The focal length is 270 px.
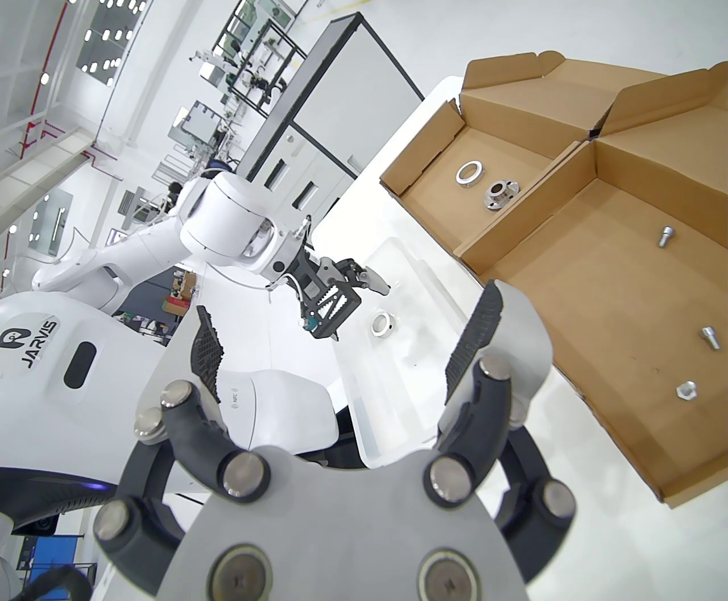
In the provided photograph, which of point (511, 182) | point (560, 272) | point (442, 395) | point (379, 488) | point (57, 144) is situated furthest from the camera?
point (57, 144)

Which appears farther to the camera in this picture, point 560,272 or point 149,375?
point 149,375

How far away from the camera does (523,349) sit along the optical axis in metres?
0.076

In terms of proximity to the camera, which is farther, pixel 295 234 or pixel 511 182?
pixel 511 182

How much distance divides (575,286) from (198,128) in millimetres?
6149

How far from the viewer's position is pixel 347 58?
82.4cm

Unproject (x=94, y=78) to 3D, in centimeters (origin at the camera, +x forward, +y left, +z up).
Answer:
(442.0, 442.7, 378.8)

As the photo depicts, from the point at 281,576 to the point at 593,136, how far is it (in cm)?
48.9

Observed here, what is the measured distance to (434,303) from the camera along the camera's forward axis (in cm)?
46.7

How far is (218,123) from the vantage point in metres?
4.638

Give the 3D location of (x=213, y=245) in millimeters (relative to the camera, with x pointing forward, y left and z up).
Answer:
(328, 160, 56)

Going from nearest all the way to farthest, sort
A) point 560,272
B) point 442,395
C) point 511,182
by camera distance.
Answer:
point 560,272 < point 442,395 < point 511,182

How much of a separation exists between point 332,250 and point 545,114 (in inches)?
22.58

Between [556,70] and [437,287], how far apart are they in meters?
0.556

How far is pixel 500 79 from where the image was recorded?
0.521 meters

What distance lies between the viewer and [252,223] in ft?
1.083

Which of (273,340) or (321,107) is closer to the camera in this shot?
(321,107)

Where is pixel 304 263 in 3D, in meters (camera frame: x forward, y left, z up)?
(0.338, 0.054, 0.035)

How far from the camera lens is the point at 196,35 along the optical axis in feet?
14.178

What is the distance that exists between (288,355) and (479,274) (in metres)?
1.967

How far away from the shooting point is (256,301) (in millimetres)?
3065

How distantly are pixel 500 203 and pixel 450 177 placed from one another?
5.90 inches

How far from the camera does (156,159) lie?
5.267 meters
